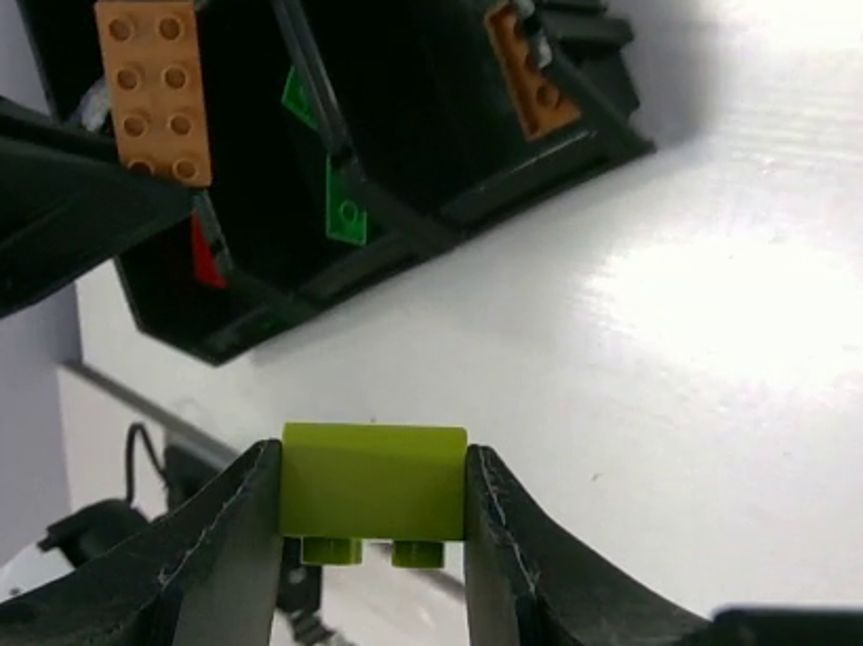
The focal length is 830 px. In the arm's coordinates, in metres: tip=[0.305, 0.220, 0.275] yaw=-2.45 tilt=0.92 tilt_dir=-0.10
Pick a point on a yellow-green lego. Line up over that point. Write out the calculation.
Yellow-green lego: at (356, 480)
Going straight down, the gripper lands at: (374, 462)
Offset right in the image ≈ 0.005 m (as if seen from straight overhead; perspective puts the point's pixel left of the landing spot)
Offset up in the image ≈ 0.001 m
Image right, in the arm's axes = (cos(yaw), sin(yaw)) = (cos(-2.45), sin(-2.45)) = (-0.770, -0.638)
Image up, in the arm's axes = (-sin(yaw), cos(yaw)) = (0.638, -0.770)
Move = offset right × image right + offset up × image up = 0.005 × (-0.770, -0.638) + 0.001 × (0.638, -0.770) = (-0.003, -0.004) m
Target = tip + move = (0.305, 0.220) + (-0.003, -0.004) = (0.302, 0.216) m
Length of the move = √((-0.003)² + (-0.004)²) = 0.005 m
Lined up before the move (within 0.02 m)? 0.005 < 0.02, so yes
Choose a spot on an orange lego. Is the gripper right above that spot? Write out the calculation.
Orange lego: at (146, 36)
Going straight down, the gripper lands at: (374, 462)
Offset right in the image ≈ -0.168 m
Offset up in the image ≈ 0.089 m
Image right, in the arm's axes = (cos(yaw), sin(yaw)) = (cos(-2.45), sin(-2.45)) = (-0.770, -0.638)
Image up, in the arm's axes = (-sin(yaw), cos(yaw)) = (0.638, -0.770)
Move = offset right × image right + offset up × image up = -0.168 × (-0.770, -0.638) + 0.089 × (0.638, -0.770) = (0.186, 0.039) m
Target = tip + move = (0.305, 0.220) + (0.186, 0.039) = (0.491, 0.259) m
Length of the move = √(0.186² + 0.039²) = 0.190 m
Lined up (within 0.02 m)? 0.190 ≥ 0.02, so no
